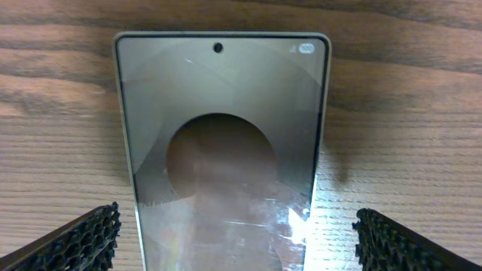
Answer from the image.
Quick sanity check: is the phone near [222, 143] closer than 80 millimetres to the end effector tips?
yes

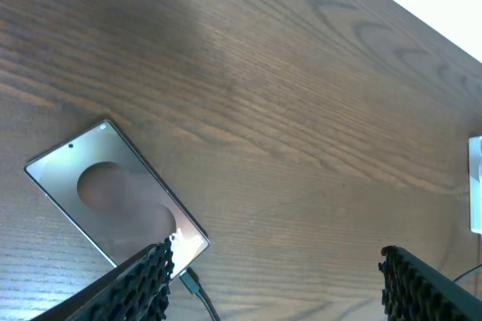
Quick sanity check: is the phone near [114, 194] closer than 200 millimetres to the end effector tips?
no

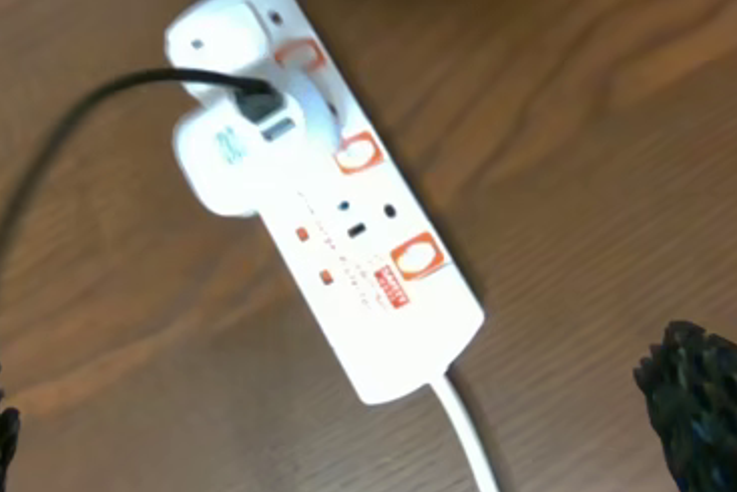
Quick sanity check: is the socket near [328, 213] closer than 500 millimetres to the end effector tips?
yes

